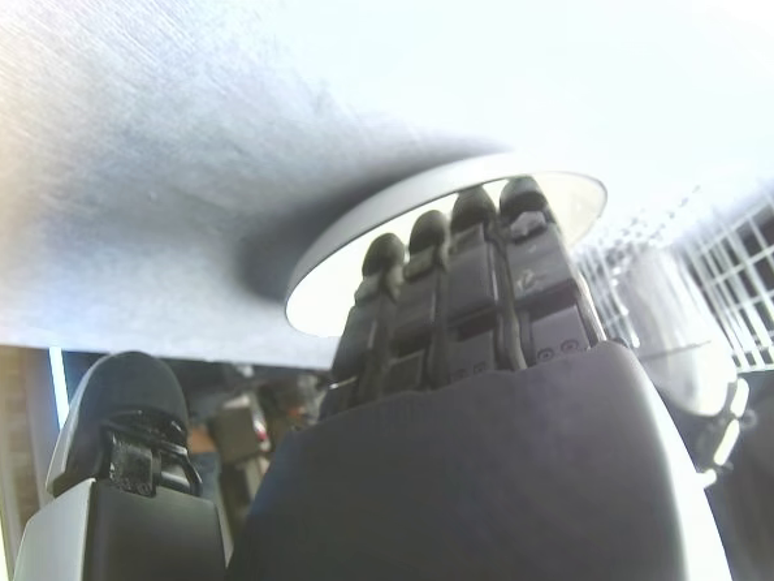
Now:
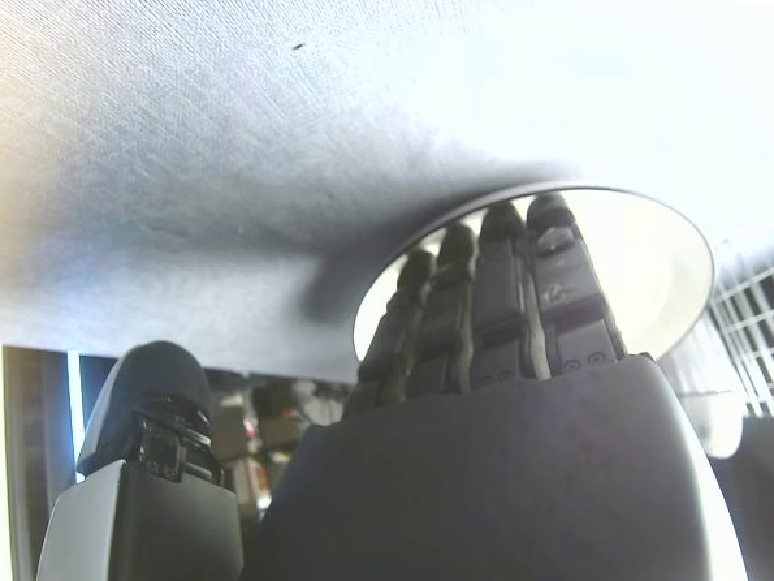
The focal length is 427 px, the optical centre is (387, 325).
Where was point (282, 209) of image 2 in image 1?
[191, 168]
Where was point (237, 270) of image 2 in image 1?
[167, 243]
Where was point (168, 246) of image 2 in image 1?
[82, 219]
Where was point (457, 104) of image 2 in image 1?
[343, 33]
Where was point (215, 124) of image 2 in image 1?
[81, 71]
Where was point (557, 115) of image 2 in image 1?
[460, 41]
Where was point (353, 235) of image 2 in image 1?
[280, 196]
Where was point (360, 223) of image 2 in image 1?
[284, 182]
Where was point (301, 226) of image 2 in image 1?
[218, 187]
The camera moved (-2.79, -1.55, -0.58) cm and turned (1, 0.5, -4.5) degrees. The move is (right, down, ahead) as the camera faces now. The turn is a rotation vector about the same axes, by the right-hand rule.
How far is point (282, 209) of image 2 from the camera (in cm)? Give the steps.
Same point in image 1: (191, 168)
Lens distortion: small
Corrected for the turn = (191, 168) rotated by (-1, -0.5, 4.5) degrees = (200, 161)
Parallax in x = 200 - 282 = -82 px
Pixels from centre = 200 - 387 = -187 px
Depth = (focal length * move right - pixels from centre * move ahead) / parallax = (427 * (-2.79) - (-187) * (-0.58)) / (-82) = (-1191.33 - 108.46) / (-82) = -1299.79 / (-82) = 15.9 cm
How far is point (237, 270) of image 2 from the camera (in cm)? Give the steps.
Same point in image 1: (167, 243)
Lens distortion: small
Corrected for the turn = (167, 243) rotated by (-1, -0.5, 4.5) degrees = (170, 233)
Parallax in x = 170 - 237 = -67 px
Pixels from centre = 170 - 387 = -217 px
Depth = (focal length * move right - pixels from centre * move ahead) / parallax = (427 * (-2.79) - (-217) * (-0.58)) / (-67) = (-1191.33 - 125.86) / (-67) = -1317.19 / (-67) = 19.7 cm
